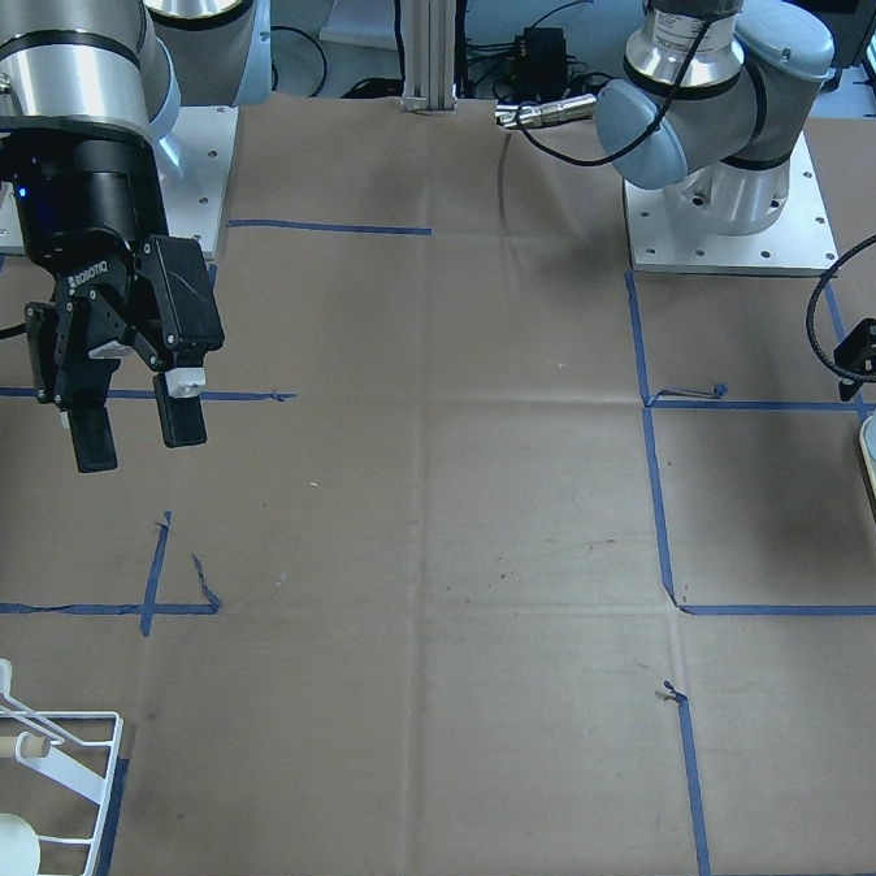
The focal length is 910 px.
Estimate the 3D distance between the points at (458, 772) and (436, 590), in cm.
16.9
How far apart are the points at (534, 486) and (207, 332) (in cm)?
50.5
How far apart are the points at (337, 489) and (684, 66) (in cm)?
52.5
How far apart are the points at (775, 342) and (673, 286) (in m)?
0.135
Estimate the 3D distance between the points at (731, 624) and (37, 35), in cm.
71.0
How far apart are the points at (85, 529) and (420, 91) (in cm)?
68.7
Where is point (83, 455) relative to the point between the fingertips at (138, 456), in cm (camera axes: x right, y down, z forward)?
-4.0, -0.1, 2.1
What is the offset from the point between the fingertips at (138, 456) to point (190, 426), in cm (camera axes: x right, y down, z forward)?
4.1, -1.5, -3.5
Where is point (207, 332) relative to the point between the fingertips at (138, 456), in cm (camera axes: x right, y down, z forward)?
5.0, -6.3, -3.8
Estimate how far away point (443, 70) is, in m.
1.145
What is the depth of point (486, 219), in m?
1.106
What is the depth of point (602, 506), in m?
0.918
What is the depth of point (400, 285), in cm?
104.8
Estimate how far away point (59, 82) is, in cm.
46.6
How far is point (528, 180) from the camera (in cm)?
112.5
